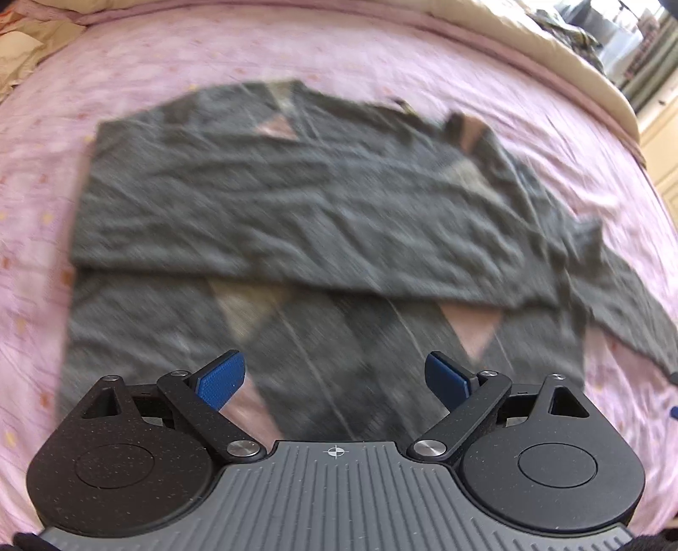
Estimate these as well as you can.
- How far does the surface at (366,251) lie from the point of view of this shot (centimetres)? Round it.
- 18 cm
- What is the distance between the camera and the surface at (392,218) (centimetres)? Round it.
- 19 cm
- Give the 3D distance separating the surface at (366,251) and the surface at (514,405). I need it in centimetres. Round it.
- 12 cm
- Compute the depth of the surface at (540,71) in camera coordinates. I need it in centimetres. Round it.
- 43 cm
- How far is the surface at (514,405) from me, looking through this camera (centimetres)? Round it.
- 8 cm
